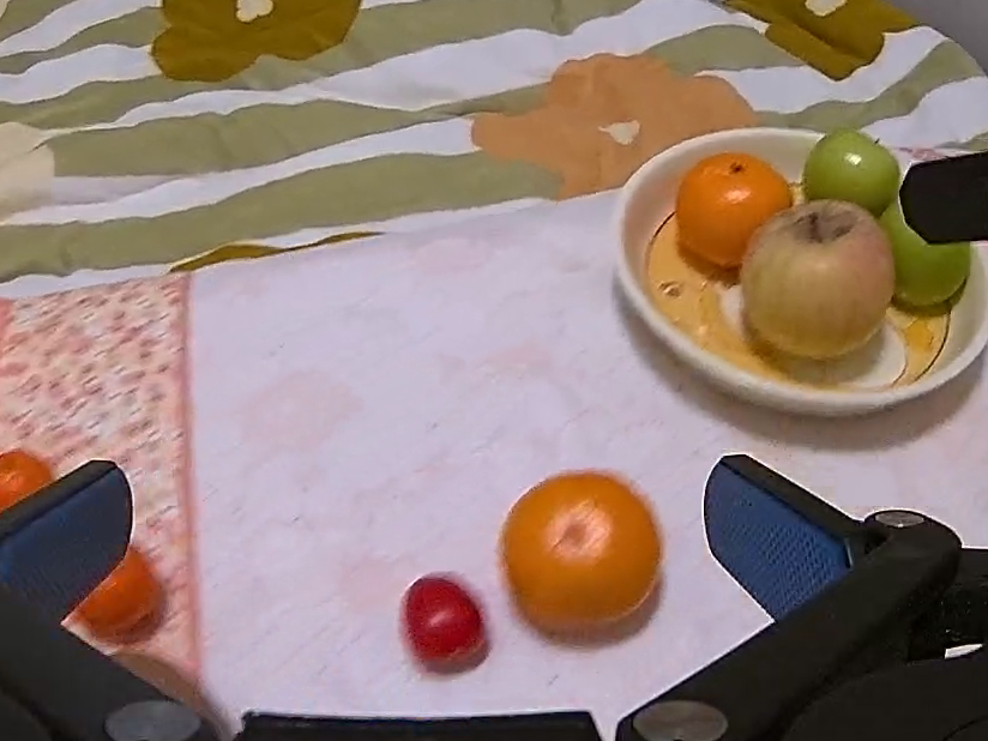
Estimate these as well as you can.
Suppose something hits the reddish apple on the side opposite the small red fruit @ (440, 619). Does the reddish apple move left or right in the image?
left
Rejecting the object shown higher in the frame, which of the small red fruit @ (440, 619) or the reddish apple would be chosen?
the small red fruit
Working leftmost-first in the camera view, which should be grasped before the other, the small red fruit @ (440, 619) or the reddish apple?
the small red fruit
Compared with panning right, does panning the camera left carry more or less chance of the pink towel @ (50, 368) blocking the middle of the view?
more
At the same distance, could all of the reddish apple be captured in a frame sized to just contain the small red fruit @ (440, 619)?
no
